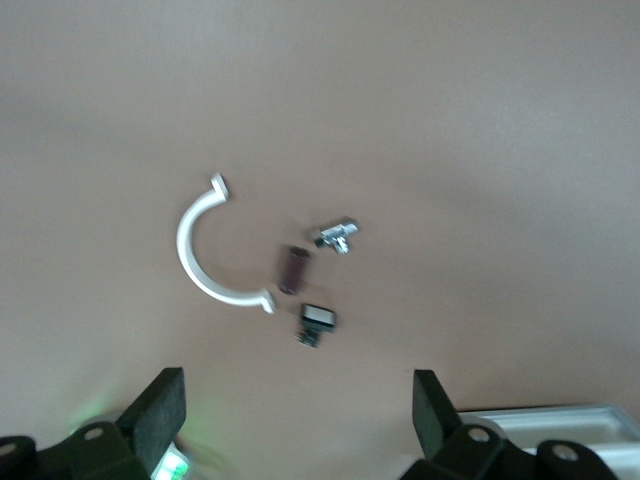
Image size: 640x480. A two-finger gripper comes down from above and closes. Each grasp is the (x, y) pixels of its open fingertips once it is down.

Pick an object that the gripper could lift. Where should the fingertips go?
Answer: [[277, 264], [309, 273]]

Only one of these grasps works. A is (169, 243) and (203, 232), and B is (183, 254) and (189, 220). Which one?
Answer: A

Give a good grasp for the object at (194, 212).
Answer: [[181, 267], [204, 255]]

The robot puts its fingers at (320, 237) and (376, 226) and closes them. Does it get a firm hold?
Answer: No

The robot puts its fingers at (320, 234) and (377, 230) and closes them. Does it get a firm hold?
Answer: No

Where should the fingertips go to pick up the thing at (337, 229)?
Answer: [[329, 218], [346, 255]]

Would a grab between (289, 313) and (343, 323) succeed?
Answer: Yes

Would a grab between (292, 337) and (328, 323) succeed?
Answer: No

